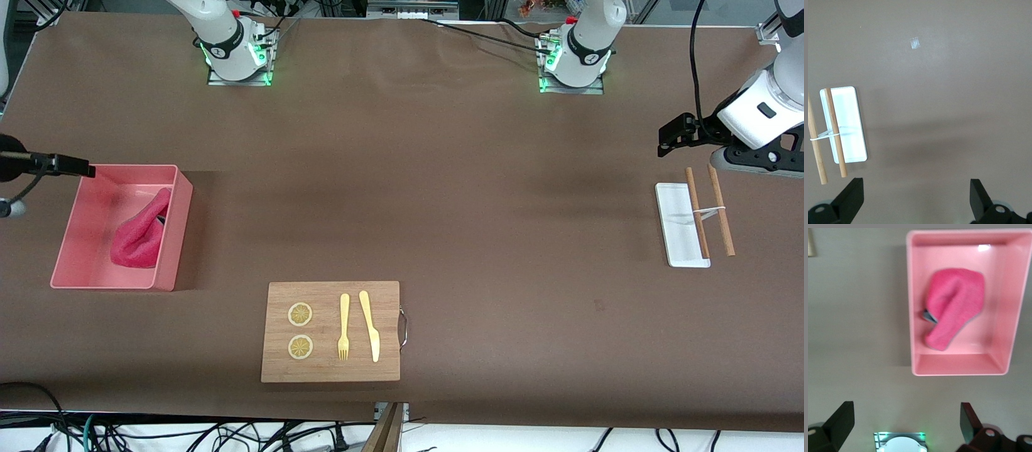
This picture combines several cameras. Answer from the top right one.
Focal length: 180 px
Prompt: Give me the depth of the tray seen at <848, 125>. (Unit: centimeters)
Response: 58.3 centimeters.

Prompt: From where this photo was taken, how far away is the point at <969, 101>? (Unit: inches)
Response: 21.8 inches.

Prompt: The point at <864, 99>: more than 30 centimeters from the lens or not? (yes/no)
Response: Yes.

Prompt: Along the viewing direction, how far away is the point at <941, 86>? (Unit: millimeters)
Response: 550 millimeters.

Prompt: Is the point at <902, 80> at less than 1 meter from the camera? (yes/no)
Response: Yes.

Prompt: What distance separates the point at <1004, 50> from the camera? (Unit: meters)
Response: 0.523 meters.

